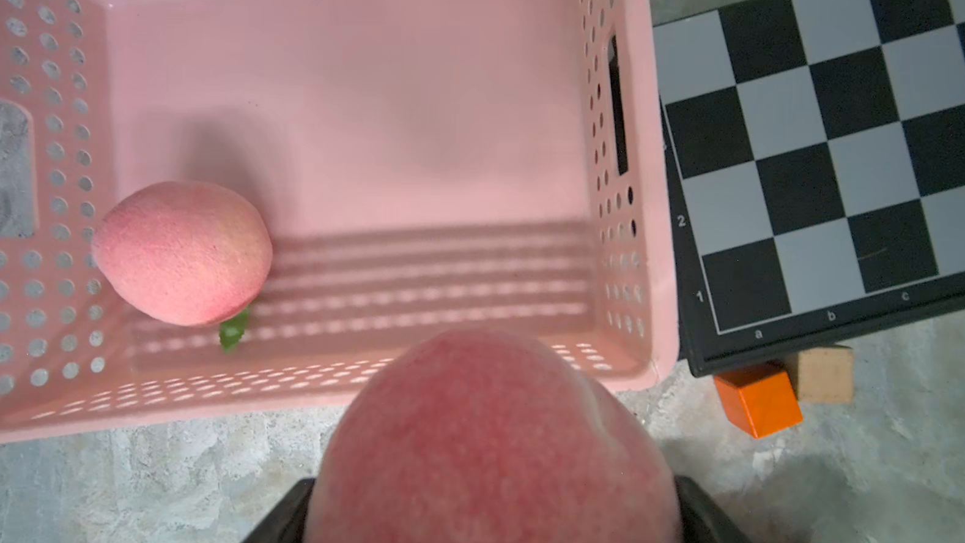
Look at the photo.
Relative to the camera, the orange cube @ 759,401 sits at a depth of 9.2in.
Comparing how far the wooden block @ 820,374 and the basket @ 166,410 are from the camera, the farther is the wooden block.
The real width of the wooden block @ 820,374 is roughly 1.4in.
